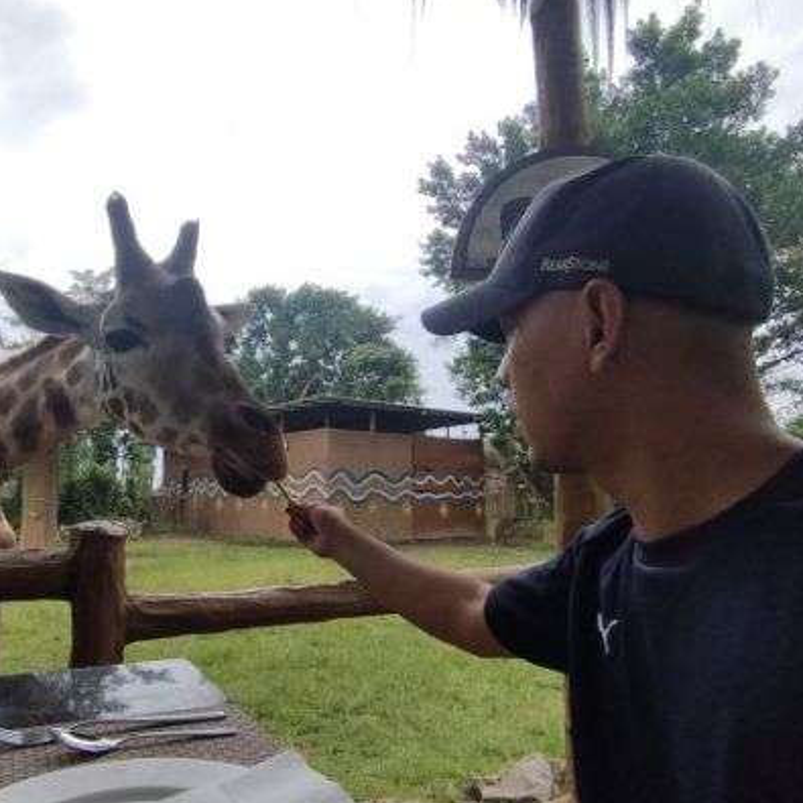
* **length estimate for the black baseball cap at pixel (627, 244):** 211 mm.
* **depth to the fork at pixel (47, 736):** 622 mm.
